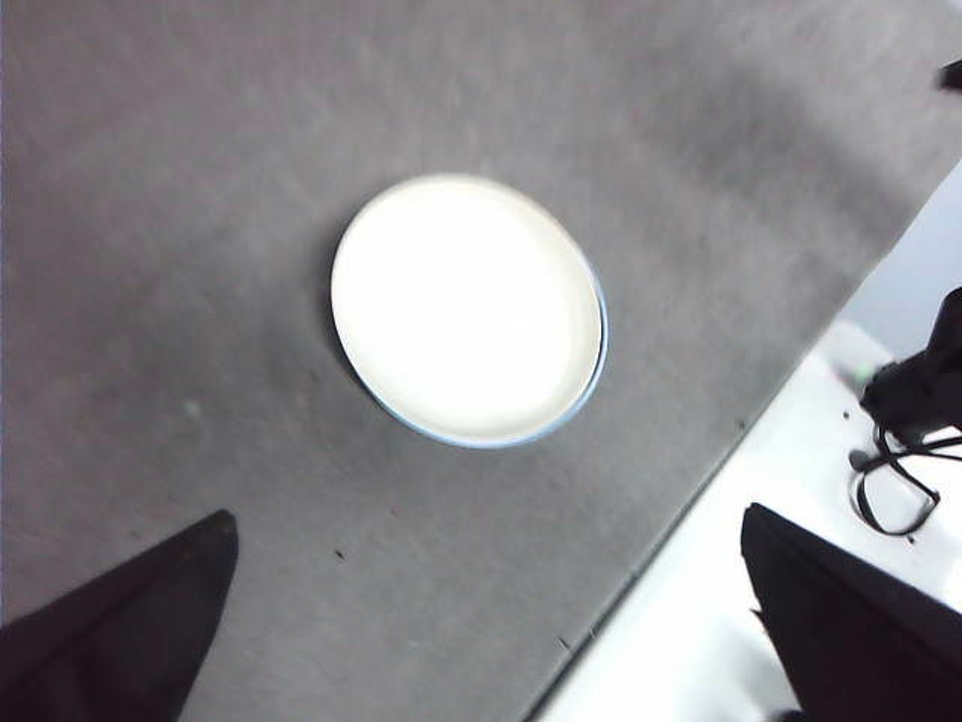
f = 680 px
Operator: Would the tool's pointing direction hit within 50 mm of the white plate at 465,309? Answer yes or no.
Robot: no
Operator: 200 mm forward along the gripper axis — would that still leave it short of the white plate at 465,309? Answer yes or no.
Robot: yes
